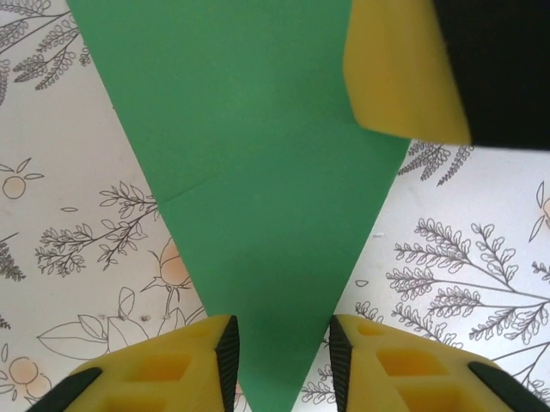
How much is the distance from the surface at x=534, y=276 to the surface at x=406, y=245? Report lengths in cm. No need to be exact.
4cm
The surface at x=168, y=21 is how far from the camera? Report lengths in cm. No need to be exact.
11cm
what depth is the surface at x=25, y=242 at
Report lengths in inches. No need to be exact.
5in
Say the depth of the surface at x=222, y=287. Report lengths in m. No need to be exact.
0.11m
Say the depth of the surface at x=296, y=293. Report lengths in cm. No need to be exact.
11cm
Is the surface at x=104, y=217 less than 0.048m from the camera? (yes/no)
No
